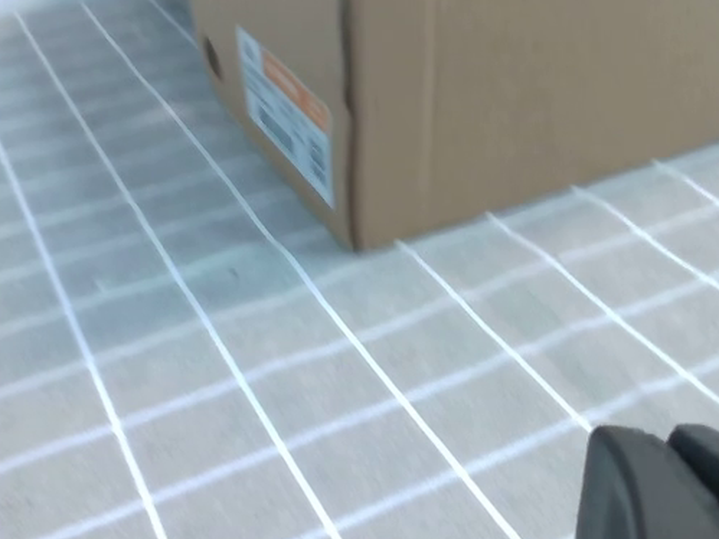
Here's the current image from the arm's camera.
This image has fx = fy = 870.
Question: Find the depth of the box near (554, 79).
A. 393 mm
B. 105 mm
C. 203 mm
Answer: A. 393 mm

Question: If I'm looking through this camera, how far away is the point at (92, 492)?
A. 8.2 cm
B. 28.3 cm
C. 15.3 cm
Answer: B. 28.3 cm

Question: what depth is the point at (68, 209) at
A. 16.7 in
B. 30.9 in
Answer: A. 16.7 in

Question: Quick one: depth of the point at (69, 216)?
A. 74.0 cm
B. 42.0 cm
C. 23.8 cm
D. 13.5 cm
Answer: B. 42.0 cm

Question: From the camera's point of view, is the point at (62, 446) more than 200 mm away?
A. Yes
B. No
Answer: A. Yes

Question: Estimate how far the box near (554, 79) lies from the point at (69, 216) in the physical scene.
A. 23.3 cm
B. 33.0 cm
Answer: A. 23.3 cm

